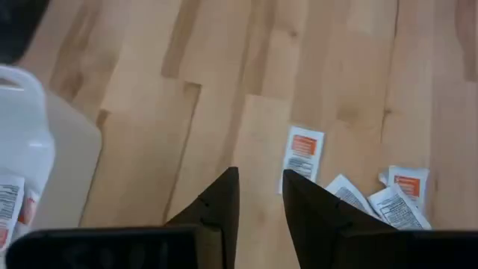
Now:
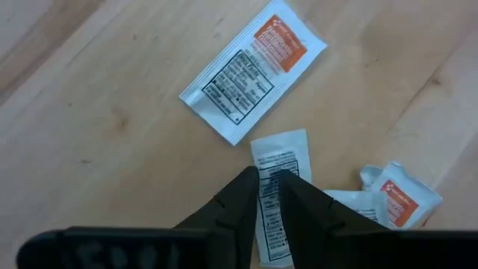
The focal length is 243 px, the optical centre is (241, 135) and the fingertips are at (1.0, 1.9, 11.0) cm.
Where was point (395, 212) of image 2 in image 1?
[410, 189]
